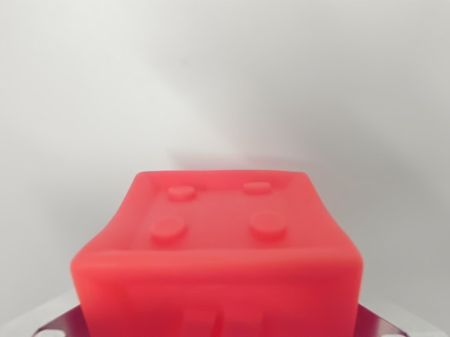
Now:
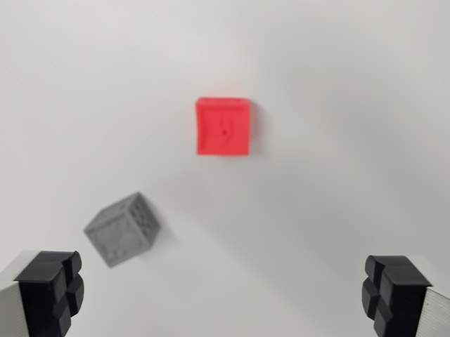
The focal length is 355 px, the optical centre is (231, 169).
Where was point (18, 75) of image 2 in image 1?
out of view
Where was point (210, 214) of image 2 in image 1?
out of view
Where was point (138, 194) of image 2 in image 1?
out of view
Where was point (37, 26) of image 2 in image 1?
out of view
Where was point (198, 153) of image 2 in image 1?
out of view
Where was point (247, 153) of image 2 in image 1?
out of view
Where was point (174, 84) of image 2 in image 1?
[84, 115]
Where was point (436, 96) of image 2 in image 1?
out of view
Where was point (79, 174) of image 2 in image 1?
out of view
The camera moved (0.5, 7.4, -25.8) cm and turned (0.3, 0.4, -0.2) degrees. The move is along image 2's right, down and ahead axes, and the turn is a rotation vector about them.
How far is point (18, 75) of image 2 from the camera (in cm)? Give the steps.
Match in image 1: out of view, so can't triangulate
Depth ≈ 39.3 cm
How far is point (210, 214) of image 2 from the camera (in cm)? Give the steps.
Match in image 1: out of view, so can't triangulate
Depth ≈ 44.0 cm
